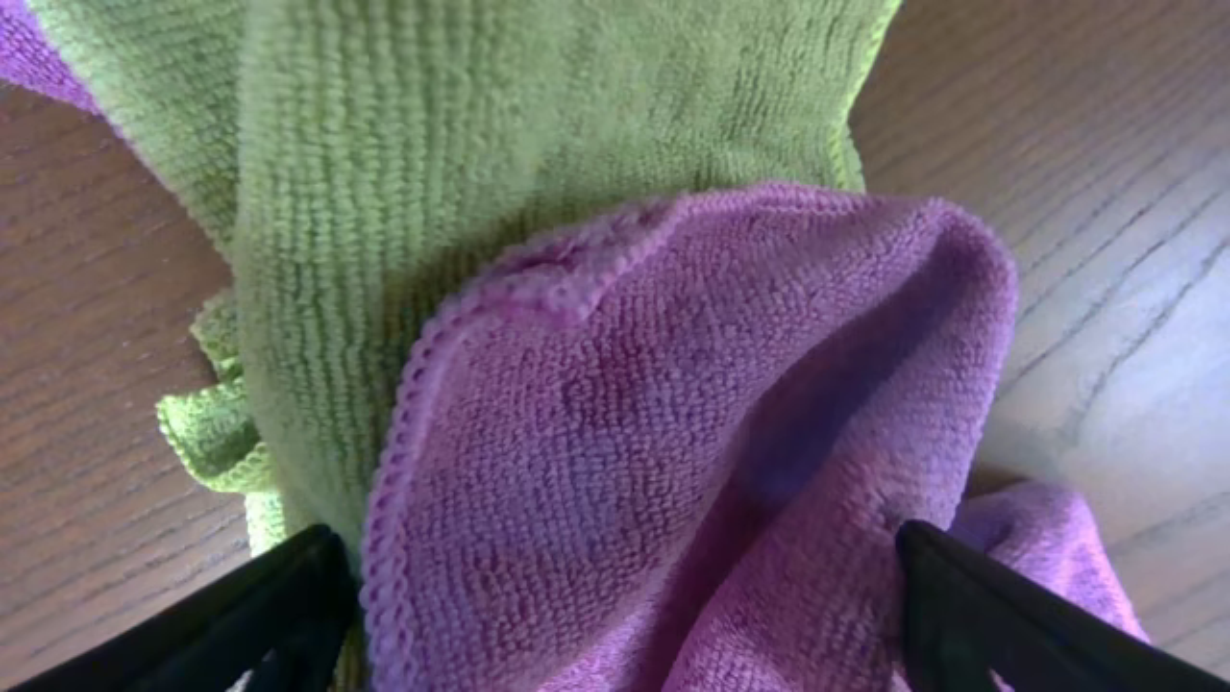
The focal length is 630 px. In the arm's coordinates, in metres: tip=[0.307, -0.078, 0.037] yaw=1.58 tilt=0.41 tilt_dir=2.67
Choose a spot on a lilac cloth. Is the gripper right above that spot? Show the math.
Lilac cloth: at (698, 385)
Spot straight below the gripper: (608, 572)
Error right in the image: about 0.012 m
Error up in the image: about 0.030 m
Image right, in the arm's axes = (cos(yaw), sin(yaw)) = (cos(1.58), sin(1.58)) = (-0.009, 1.000)
Image up, in the arm's axes = (-sin(yaw), cos(yaw)) = (-1.000, -0.009)
Move = error right * image right + error up * image up = 0.012 * (-0.009, 1.000) + 0.030 * (-1.000, -0.009) = (-0.030, 0.012) m
Target = tip + move = (0.307, -0.078) + (-0.030, 0.012) = (0.277, -0.066) m
Length of the move = sqrt((-0.030)^2 + 0.012^2) = 0.032 m
Lined up (within 0.02 m)? 0.032 >= 0.02, so no
